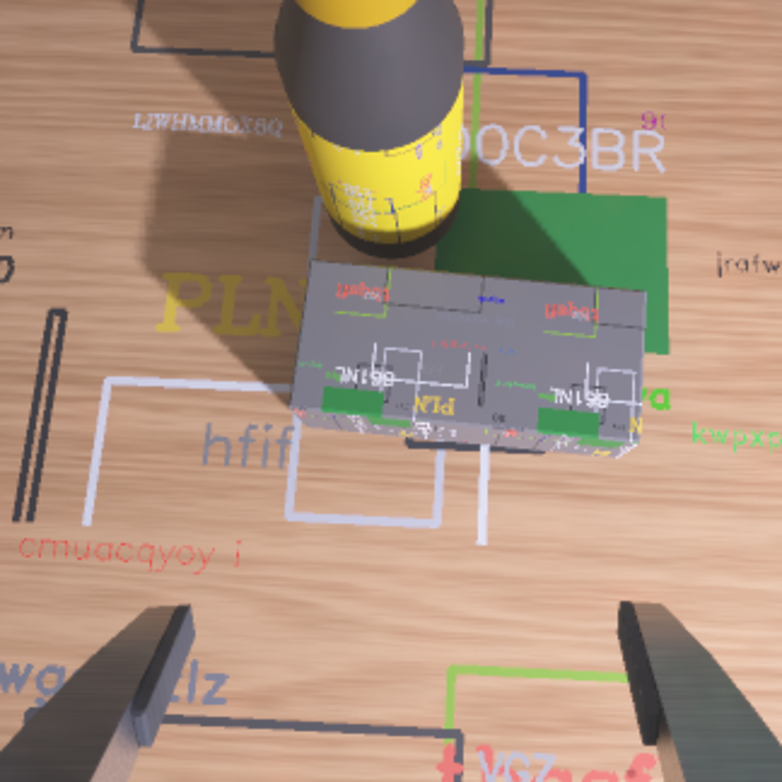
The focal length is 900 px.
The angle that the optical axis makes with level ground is 79 deg.
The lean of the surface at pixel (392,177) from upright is 0 deg.
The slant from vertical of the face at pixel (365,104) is 19 deg.
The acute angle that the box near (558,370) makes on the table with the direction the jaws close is 6 deg.
